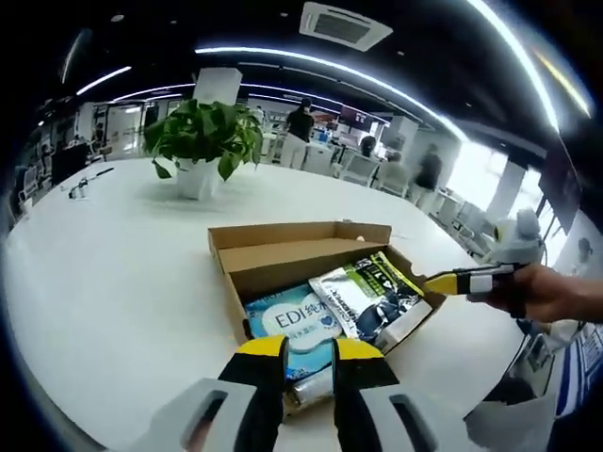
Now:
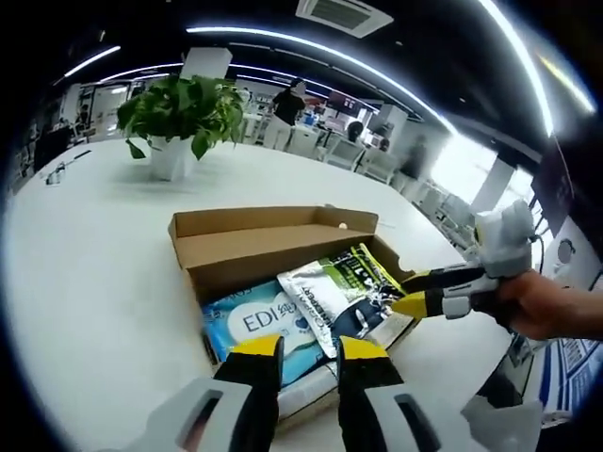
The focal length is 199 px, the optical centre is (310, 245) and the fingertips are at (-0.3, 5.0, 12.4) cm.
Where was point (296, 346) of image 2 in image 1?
[321, 340]
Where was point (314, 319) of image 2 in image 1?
[341, 315]
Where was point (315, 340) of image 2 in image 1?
[341, 333]
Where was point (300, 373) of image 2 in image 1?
[325, 363]
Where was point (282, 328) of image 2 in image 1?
[310, 324]
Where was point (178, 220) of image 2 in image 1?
[213, 234]
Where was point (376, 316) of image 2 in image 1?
[394, 313]
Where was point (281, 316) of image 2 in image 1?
[308, 315]
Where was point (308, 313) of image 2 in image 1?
[336, 310]
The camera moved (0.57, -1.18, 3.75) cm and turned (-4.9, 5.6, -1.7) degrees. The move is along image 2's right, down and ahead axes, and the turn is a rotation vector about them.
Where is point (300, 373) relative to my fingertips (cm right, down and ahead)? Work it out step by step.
In image 1: (325, 363)
Lens distortion: too large to triangulate
Depth by eye ~ 16.9 cm
Right of the camera ~ -1.1 cm
Down from the camera ~ 12.7 cm
Offset = (right, down, depth) - fingertips = (-1.1, 12.7, 16.9) - (-0.3, 5.0, 12.4) = (-0.8, 7.7, 4.5) cm
Would the fingertips close on that exact spot? no
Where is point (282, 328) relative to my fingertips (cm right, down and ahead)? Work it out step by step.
In image 1: (310, 324)
Lens distortion: small
Without the rotation = (310, 324) rotated by (4.9, -5.6, 1.7) degrees = (289, 305)
Disparity in y = 305 - 328 = -23 px
Pixels from centre = 305 - 245 = 60 px
Depth = (focal length * move down - pixels from centre * move ahead) / disparity = (199 * (-1.18) - 60 * 3.75) / (-23) = (-234.82 - 225) / (-23) = -459.82 / (-23) = 20.0 cm
Right of the camera ~ -3.1 cm
Down from the camera ~ 8.9 cm
Offset = (right, down, depth) - fingertips = (-3.1, 8.9, 20.0) - (-0.3, 5.0, 12.4) = (-2.8, 3.9, 7.6) cm
Would the fingertips close on that exact spot? no
